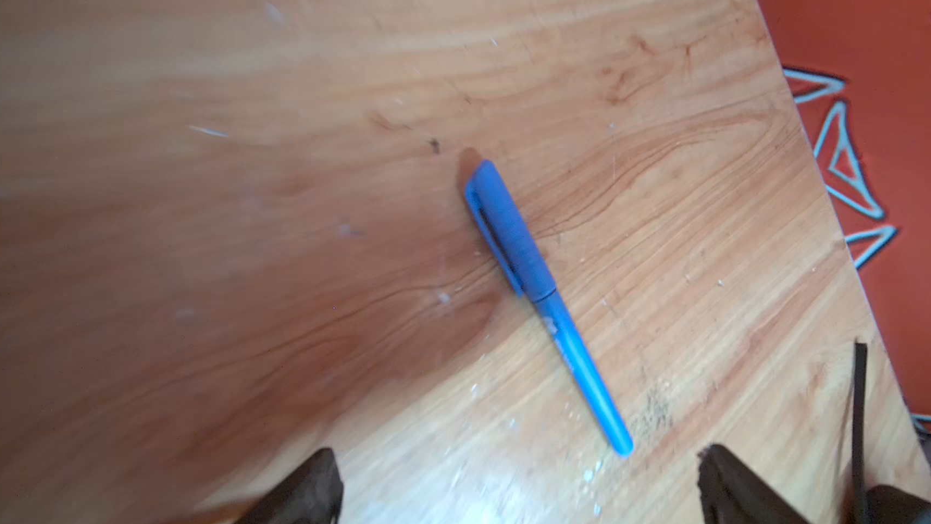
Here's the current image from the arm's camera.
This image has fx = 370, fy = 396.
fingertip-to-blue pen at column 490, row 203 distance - 9.1 cm
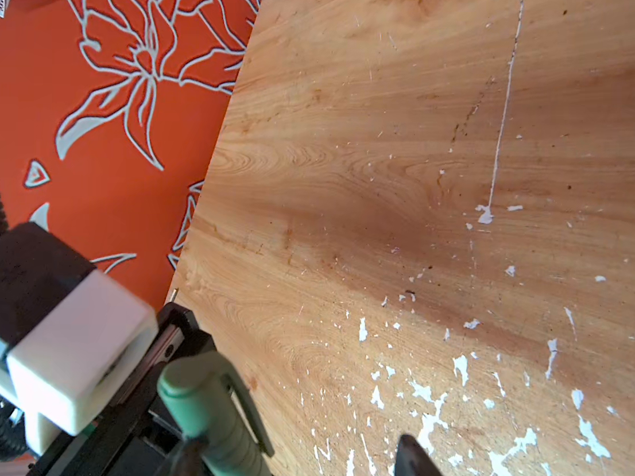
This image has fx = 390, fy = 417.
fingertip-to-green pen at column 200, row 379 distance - 3.0 cm
